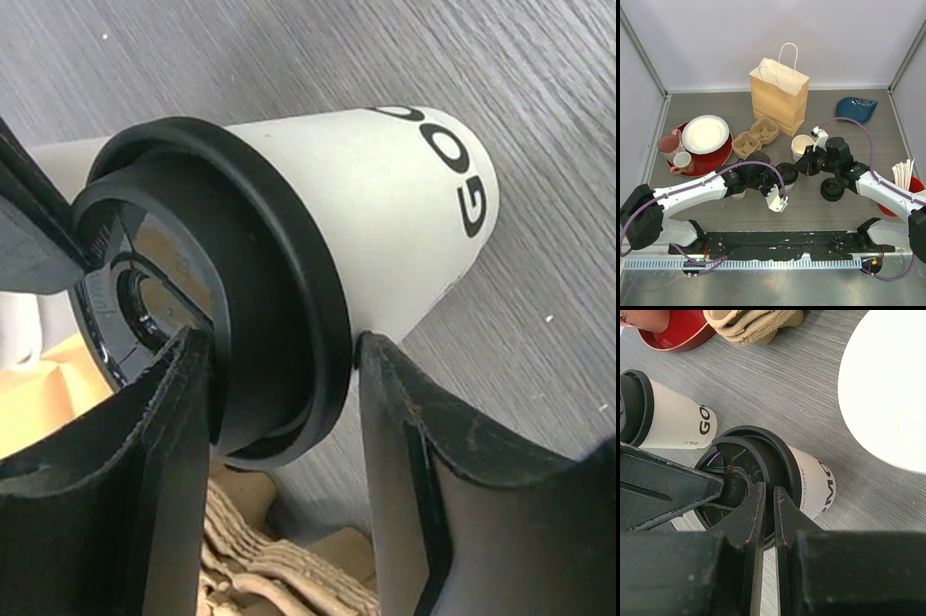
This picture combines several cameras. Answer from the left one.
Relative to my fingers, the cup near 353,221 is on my right.
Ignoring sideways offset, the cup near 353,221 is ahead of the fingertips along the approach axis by 0.02 metres.
